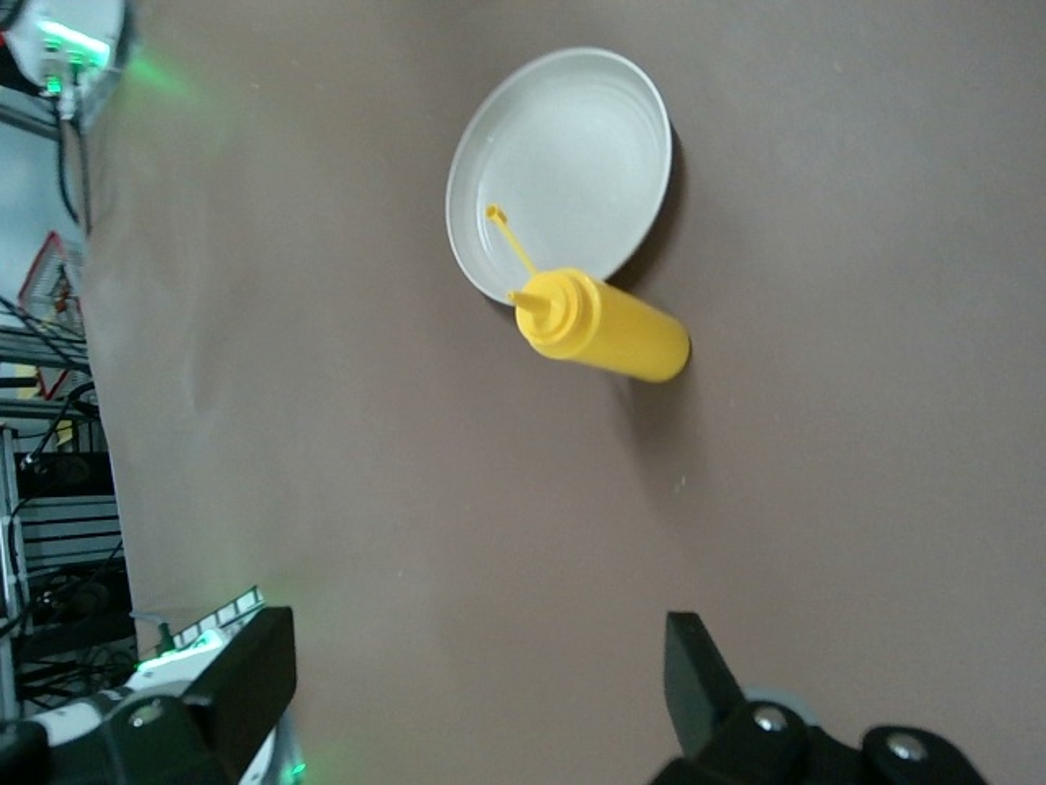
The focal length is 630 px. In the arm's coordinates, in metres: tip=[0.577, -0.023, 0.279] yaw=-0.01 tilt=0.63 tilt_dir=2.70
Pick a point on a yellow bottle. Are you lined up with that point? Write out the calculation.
Yellow bottle: at (579, 319)
Going straight down, the gripper lands at: (752, 536)
Offset right in the image ≈ -0.043 m
Offset up in the image ≈ 0.116 m
Image right, in the arm's axes = (cos(yaw), sin(yaw)) = (cos(-0.01), sin(-0.01)) = (1.000, -0.010)
Image up, in the arm's axes = (-sin(yaw), cos(yaw)) = (0.010, 1.000)
Move = offset right · image right + offset up · image up = -0.043 · (1.000, -0.010) + 0.116 · (0.010, 1.000) = (-0.042, 0.116) m
Target = tip + move = (0.577, -0.023) + (-0.042, 0.116) = (0.535, 0.093) m
Distance to move = √((-0.042)² + 0.116²) = 0.123 m
Lined up (within 0.02 m)? 0.123 ≥ 0.02, so no
